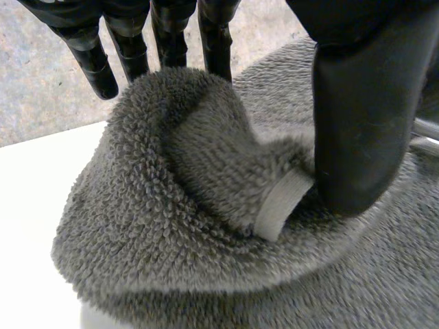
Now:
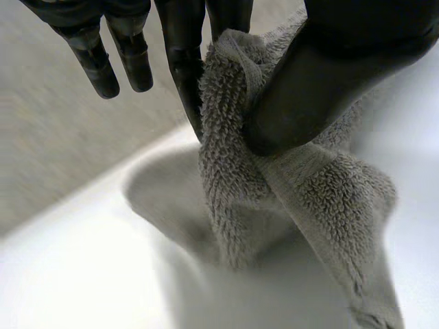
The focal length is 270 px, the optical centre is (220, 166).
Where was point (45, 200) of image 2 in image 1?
[1, 137]
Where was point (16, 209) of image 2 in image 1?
out of view
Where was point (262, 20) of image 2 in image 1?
[276, 27]
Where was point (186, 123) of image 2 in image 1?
hidden
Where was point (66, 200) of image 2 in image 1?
[24, 143]
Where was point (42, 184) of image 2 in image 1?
[3, 119]
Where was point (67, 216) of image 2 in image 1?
[17, 158]
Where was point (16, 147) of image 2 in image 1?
out of view
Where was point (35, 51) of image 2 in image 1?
out of view
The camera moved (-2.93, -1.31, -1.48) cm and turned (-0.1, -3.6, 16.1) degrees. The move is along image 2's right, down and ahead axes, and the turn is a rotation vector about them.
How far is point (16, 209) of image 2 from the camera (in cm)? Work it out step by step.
Same point in image 1: out of view, so can't triangulate
Estimated depth: about 58.1 cm
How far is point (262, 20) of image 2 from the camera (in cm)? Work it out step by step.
Same point in image 1: (276, 27)
Lens distortion: small
Corrected for the turn = (276, 27) rotated by (0.1, 3.6, -16.1) degrees = (252, 12)
Parallax in x = 252 - 262 = -10 px
Pixels from centre = 252 - 220 = 32 px
Depth = (focal length * move right - pixels from centre * move ahead) / parallax = (270 * (-2.93) - 32 * (-1.48)) / (-10) = (-791.1 - (-47.36)) / (-10) = -743.74 / (-10) = 74.4 cm
